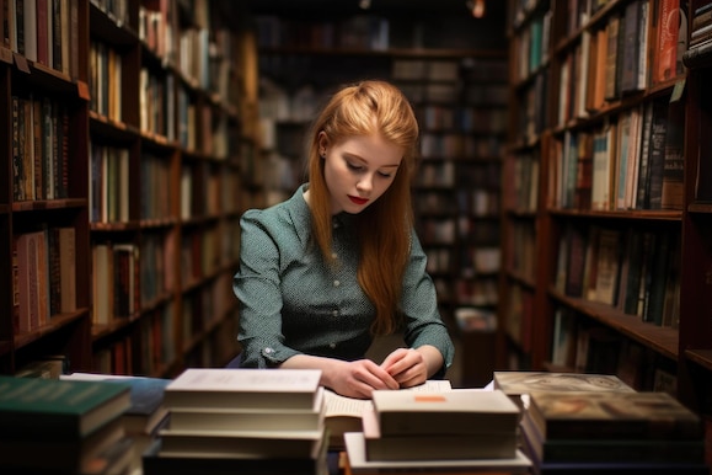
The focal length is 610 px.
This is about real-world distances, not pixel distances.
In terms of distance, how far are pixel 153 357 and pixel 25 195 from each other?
55.7 inches

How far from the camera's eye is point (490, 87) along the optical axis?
5.56 metres

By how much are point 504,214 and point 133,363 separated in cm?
248

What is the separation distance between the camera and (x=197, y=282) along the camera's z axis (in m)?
3.55

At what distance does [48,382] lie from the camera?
832mm

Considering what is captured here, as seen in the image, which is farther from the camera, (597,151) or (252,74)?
(252,74)

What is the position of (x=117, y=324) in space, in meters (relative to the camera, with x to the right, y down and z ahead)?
(-0.84, 0.31, 2.15)

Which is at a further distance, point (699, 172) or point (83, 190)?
point (83, 190)

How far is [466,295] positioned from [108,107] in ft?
13.2

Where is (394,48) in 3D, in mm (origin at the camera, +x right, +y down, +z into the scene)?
(359, -1777, 5773)

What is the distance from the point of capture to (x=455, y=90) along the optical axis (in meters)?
5.54

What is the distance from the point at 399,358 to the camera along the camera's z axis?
1.20 m

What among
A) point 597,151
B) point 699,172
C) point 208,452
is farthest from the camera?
point 597,151

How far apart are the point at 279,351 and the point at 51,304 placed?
797mm

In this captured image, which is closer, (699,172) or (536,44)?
(699,172)

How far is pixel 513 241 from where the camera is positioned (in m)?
3.84

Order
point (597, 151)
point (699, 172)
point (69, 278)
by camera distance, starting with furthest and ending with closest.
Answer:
point (597, 151) → point (69, 278) → point (699, 172)

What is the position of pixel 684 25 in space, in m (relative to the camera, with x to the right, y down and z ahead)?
(0.81, -0.52, 1.52)

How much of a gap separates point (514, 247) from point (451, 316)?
175 centimetres

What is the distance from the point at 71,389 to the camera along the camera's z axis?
2.57ft

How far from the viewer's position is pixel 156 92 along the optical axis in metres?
2.71

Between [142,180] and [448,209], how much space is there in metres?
3.53

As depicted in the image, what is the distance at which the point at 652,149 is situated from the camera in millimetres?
1730
